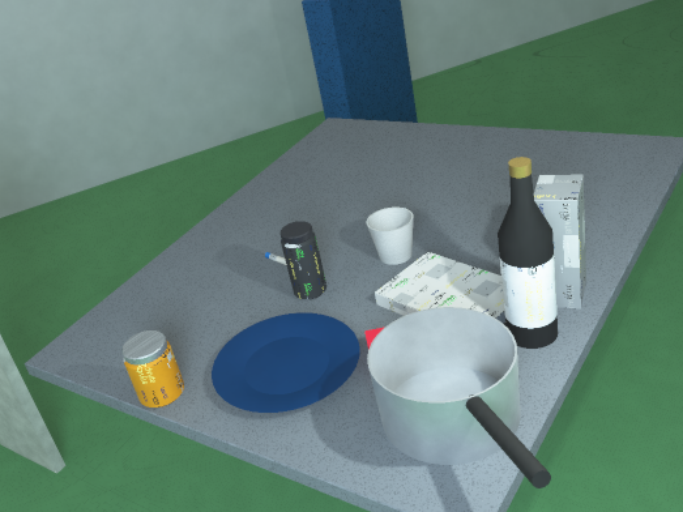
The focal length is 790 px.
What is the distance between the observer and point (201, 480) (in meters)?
2.103

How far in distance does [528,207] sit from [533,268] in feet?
0.301

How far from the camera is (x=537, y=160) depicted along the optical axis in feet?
5.739

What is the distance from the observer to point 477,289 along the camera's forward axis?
1348 mm

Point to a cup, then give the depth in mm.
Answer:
(392, 240), 1464 mm

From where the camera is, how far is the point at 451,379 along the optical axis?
1207 mm

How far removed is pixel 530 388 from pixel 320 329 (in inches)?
14.31

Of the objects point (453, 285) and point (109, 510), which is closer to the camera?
point (453, 285)

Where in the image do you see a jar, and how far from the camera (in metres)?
(303,260), 1.401 metres

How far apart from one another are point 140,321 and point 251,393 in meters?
0.355

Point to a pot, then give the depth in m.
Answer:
[448, 371], 1.223 m

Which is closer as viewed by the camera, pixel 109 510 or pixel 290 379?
pixel 290 379

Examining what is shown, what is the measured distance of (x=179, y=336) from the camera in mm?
1426

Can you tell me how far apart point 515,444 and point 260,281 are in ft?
2.418

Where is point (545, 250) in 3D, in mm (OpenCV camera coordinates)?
(287, -8, 1153)

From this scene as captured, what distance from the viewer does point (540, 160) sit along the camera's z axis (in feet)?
5.732

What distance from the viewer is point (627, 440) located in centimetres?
199.7

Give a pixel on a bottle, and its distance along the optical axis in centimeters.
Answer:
[528, 264], 115.9 centimeters

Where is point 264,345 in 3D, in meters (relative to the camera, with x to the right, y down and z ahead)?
(-0.133, 0.155, 1.354)

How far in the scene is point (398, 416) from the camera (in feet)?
3.473
